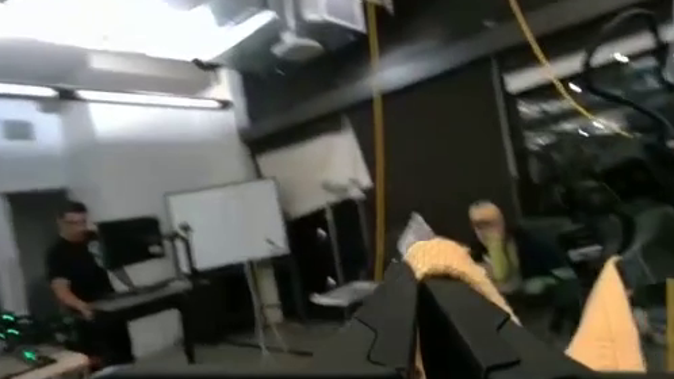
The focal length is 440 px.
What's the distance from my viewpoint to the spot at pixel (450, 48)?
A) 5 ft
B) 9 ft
B
